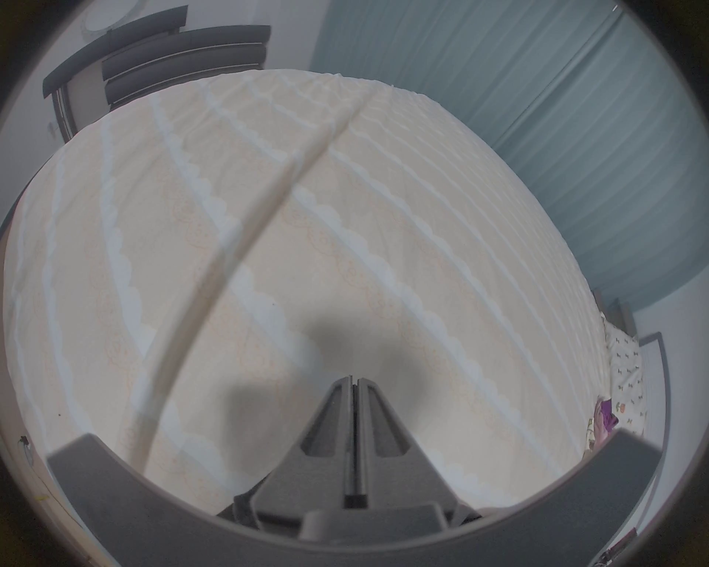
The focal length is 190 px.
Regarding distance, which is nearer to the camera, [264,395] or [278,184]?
[264,395]

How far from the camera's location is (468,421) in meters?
0.12

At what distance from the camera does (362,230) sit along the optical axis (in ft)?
0.48

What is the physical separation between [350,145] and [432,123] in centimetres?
41.0

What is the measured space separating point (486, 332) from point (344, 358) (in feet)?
0.46

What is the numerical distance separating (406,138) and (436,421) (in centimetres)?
37.9

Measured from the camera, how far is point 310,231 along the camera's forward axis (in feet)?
0.43

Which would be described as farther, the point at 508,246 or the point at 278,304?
the point at 508,246

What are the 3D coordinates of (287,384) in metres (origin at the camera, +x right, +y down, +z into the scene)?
(-0.035, 0.052, 0.090)

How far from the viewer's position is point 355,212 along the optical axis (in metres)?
0.15

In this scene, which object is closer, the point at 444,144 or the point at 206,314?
the point at 206,314

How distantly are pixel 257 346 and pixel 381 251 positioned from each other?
0.11 meters

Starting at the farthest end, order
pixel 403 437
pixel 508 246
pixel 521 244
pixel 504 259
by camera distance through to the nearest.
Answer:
1. pixel 521 244
2. pixel 508 246
3. pixel 504 259
4. pixel 403 437

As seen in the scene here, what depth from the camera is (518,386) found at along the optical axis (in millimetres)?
147

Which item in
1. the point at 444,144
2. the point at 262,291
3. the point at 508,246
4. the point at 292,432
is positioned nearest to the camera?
the point at 292,432

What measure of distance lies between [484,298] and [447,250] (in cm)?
6.3

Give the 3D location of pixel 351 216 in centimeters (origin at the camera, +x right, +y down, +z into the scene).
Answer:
(-0.2, -5.4, 14.9)

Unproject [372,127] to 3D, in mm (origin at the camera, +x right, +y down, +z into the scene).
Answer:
(29, -242, 246)

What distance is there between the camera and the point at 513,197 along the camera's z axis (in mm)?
404

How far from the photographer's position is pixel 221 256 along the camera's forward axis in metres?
0.10

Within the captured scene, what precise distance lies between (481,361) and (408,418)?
3.40 inches

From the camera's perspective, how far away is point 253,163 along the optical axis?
14.0cm

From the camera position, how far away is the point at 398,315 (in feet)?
0.42
